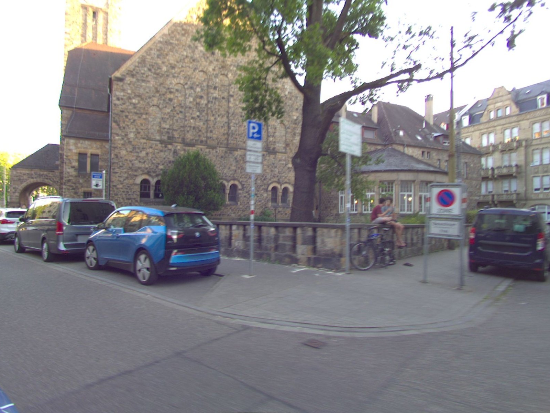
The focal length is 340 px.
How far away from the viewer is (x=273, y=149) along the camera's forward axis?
95.0 feet

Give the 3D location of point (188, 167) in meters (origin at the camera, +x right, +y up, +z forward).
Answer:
(-5.90, 2.58, 22.92)

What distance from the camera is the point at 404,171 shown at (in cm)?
2766

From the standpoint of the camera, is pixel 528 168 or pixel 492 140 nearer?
pixel 528 168

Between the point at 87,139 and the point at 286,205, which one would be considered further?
the point at 286,205

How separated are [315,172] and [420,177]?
54.3 ft

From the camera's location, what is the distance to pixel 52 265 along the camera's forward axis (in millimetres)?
8788

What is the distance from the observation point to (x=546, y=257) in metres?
8.61

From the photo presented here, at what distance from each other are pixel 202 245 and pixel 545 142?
56.1 m

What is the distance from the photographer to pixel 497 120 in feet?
176

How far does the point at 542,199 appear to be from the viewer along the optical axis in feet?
159

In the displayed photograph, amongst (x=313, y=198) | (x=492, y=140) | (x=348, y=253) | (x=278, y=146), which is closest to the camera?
(x=348, y=253)

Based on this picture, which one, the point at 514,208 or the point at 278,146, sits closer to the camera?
the point at 514,208

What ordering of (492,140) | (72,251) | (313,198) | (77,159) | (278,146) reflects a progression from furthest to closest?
(492,140), (278,146), (77,159), (313,198), (72,251)

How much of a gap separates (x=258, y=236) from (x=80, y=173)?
20.5 meters

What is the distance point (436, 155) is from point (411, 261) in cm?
3251

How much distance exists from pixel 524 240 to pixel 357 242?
4.05 m

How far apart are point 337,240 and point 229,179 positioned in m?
19.8

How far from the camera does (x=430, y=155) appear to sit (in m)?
39.2

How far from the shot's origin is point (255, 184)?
1108 inches

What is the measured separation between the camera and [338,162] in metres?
13.4

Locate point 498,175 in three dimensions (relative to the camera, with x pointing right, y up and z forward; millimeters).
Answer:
(32282, 4451, 52238)

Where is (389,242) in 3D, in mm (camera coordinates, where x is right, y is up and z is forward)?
(3046, -927, 9462)
